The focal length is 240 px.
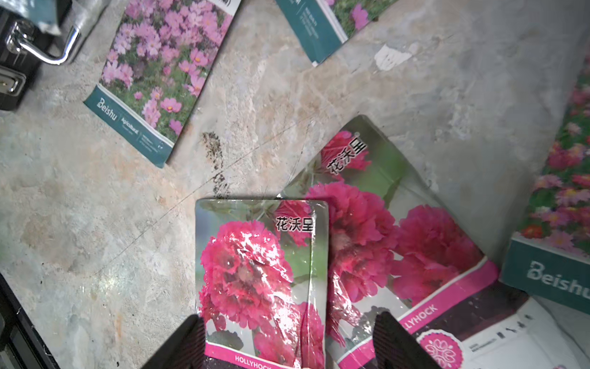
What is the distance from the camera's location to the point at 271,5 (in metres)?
0.176

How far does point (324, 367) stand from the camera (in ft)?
0.519

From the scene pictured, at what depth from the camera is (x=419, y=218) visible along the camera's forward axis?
5.71 inches

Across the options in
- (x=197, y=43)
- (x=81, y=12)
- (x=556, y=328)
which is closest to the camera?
(x=556, y=328)

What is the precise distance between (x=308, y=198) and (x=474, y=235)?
9.5cm

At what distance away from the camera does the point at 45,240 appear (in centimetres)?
24.8

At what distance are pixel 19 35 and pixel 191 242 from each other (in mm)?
252

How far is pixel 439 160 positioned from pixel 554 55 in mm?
72

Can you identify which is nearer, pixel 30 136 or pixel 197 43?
pixel 197 43

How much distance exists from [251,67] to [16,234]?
335 millimetres

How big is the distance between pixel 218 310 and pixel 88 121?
8.56 inches

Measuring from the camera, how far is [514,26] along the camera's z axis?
0.139 metres

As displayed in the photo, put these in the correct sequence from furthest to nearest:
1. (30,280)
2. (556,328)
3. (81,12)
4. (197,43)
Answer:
(30,280) → (81,12) → (197,43) → (556,328)

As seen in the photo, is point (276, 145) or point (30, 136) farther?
point (30, 136)

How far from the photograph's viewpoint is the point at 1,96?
0.241 metres

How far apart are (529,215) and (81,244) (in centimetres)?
35.6

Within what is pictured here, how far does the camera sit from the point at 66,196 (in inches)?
9.46

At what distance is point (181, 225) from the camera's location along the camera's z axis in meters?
0.196

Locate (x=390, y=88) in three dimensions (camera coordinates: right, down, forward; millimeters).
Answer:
(59, -55, 154)

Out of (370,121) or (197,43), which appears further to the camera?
(197,43)

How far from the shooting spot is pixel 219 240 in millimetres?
181

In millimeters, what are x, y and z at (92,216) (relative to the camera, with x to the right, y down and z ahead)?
(-202, 30, 228)

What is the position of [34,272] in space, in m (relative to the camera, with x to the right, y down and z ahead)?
(-0.293, 0.092, 0.253)
